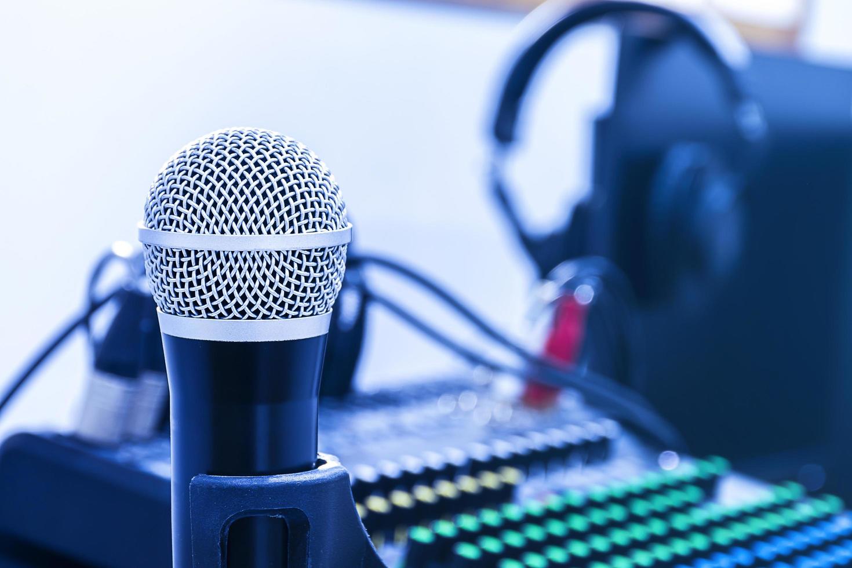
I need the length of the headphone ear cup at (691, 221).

0.077 meters

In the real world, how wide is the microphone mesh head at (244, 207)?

0.053 meters

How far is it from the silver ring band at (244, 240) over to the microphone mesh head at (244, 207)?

0.009 meters

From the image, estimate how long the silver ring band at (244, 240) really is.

0.053 meters

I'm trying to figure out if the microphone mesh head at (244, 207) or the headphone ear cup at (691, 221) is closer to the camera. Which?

the microphone mesh head

